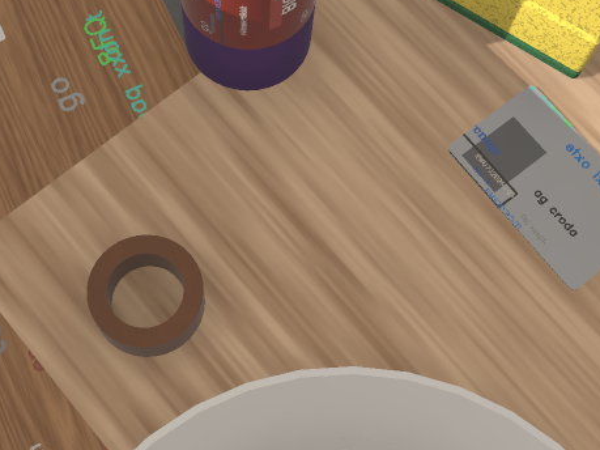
Judging by eye, the card at pixel x=553, y=186 is 481 mm from the camera.
The camera is separated from the spot at pixel x=198, y=51 by 474 mm.
The camera is separated from the spot at pixel x=272, y=5 by 421 mm.
